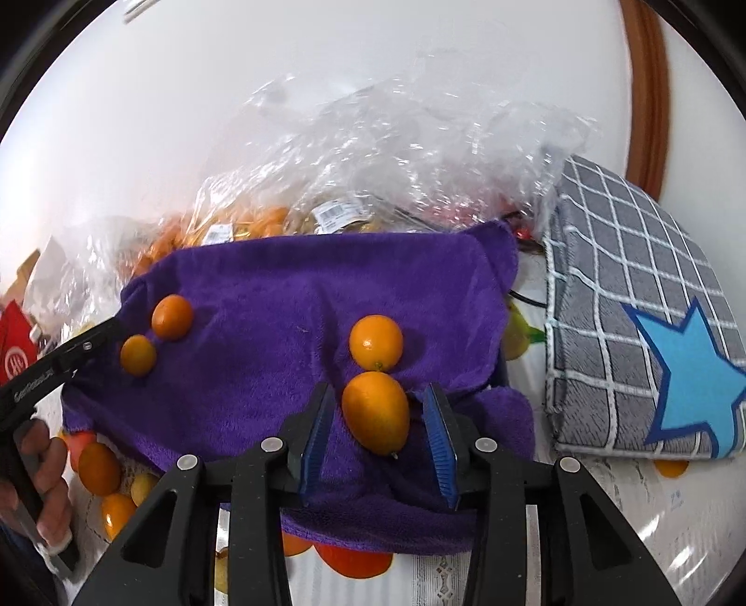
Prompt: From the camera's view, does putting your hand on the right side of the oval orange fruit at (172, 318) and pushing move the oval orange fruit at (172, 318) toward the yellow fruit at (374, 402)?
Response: no

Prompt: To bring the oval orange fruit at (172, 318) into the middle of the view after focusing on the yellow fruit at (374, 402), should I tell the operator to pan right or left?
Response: left

